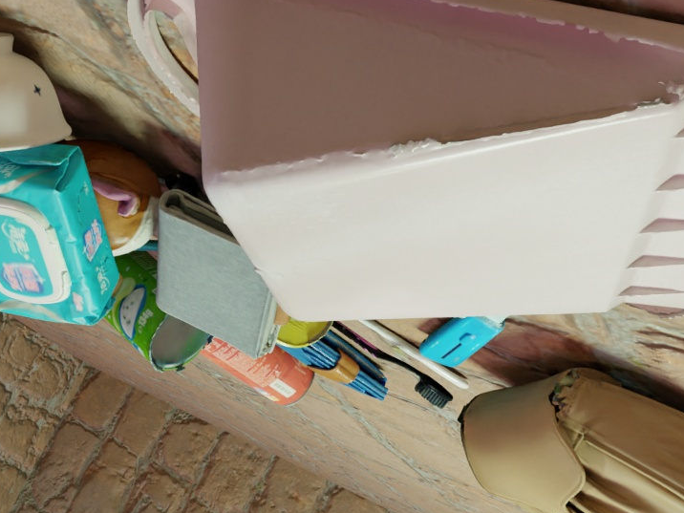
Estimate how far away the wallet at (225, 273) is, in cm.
62.4
